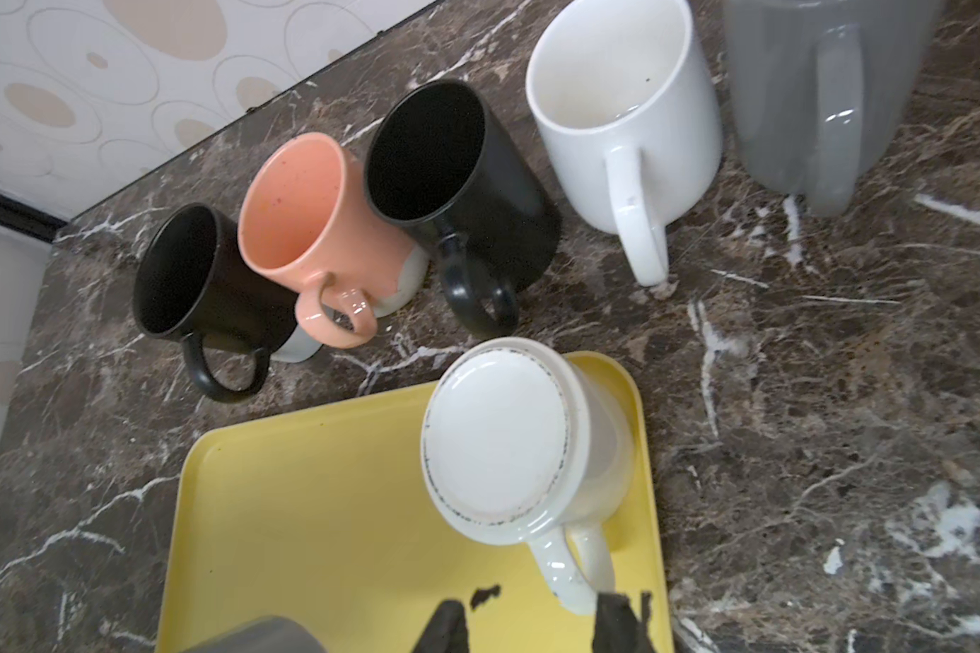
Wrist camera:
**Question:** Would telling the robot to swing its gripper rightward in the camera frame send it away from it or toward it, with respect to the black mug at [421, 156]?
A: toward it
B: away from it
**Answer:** B

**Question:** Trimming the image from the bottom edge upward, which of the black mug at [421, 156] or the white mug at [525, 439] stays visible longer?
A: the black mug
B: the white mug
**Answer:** A

